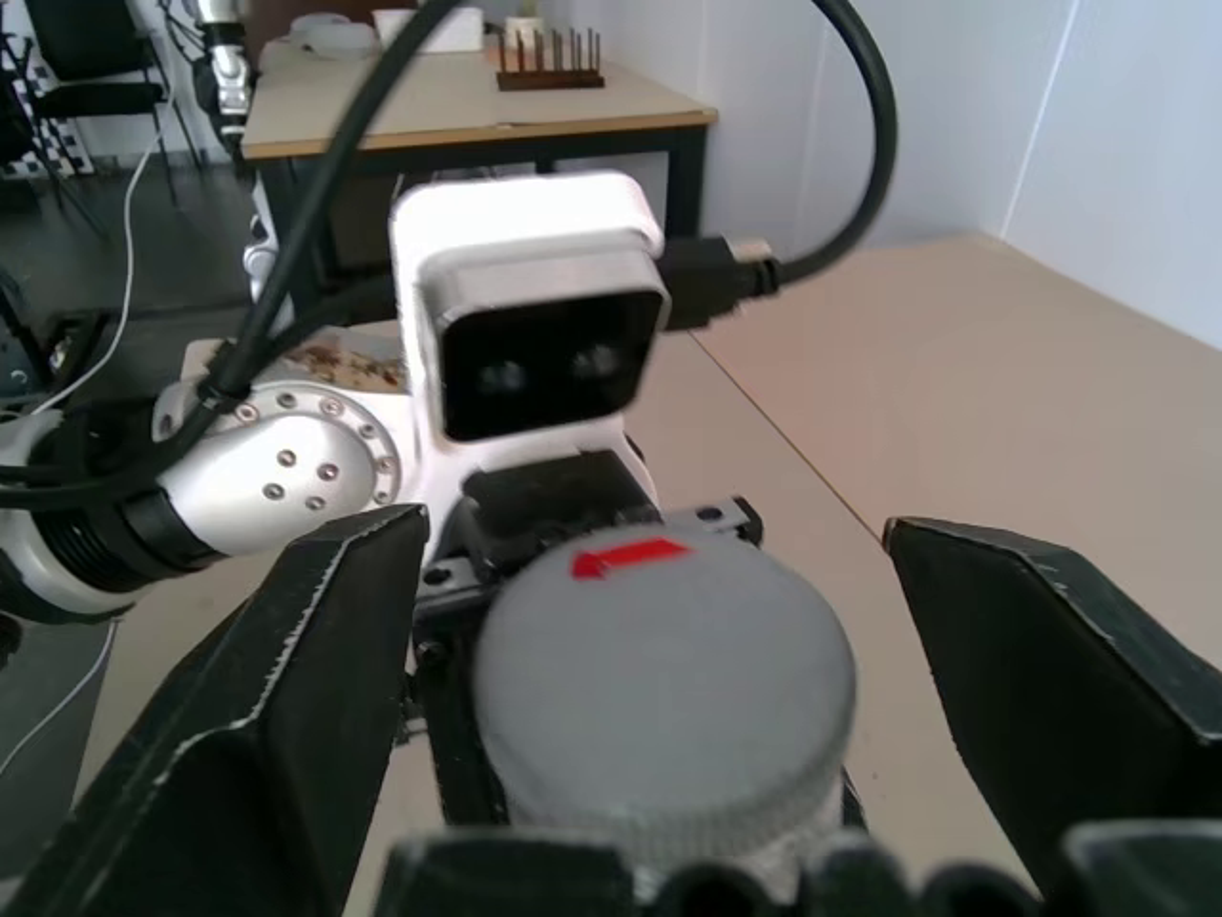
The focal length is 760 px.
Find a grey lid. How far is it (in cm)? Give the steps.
Position in the image: (663, 702)
Edges: (476, 692), (854, 692)
Span in pixels = 854 - 476 = 378 px
Actual span ≈ 4.5 cm
Distance from the camera = focal length × actual span / span in pixels = 760 × 4.5 / 378 = 9.0 cm
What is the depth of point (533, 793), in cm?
8.0
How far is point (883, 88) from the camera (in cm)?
16.6
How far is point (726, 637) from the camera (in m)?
0.093
